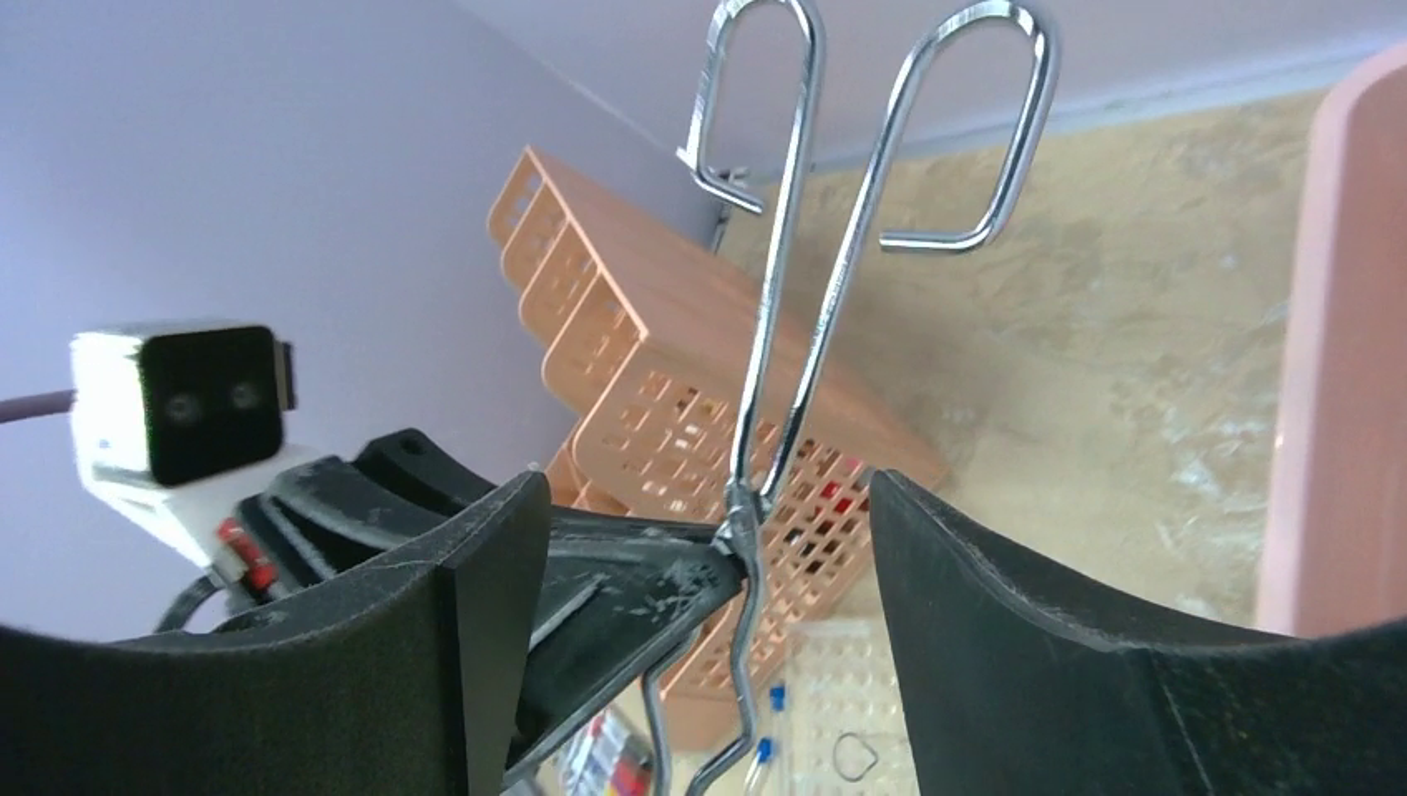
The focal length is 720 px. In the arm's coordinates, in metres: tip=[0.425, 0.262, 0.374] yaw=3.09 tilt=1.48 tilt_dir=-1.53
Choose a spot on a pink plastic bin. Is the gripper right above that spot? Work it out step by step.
Pink plastic bin: at (1336, 531)
Where the gripper would land: (1239, 687)
Gap right in the image ≈ 0.072 m
Gap up in the image ≈ 0.033 m
Image right, in the arm's axes = (cos(yaw), sin(yaw)) = (cos(3.09), sin(3.09)) = (-0.999, 0.052)
Image up, in the arm's axes = (-sin(yaw), cos(yaw)) = (-0.052, -0.999)
Move = gap right * image right + gap up * image up = 0.072 * (-0.999, 0.052) + 0.033 * (-0.052, -0.999) = (-0.074, -0.029) m
Target = tip + move = (0.425, 0.262) + (-0.074, -0.029) = (0.351, 0.233) m
Length of the move = sqrt((-0.074)^2 + (-0.029)^2) = 0.079 m
Lined up (within 0.02 m)? 0.079 >= 0.02, so no
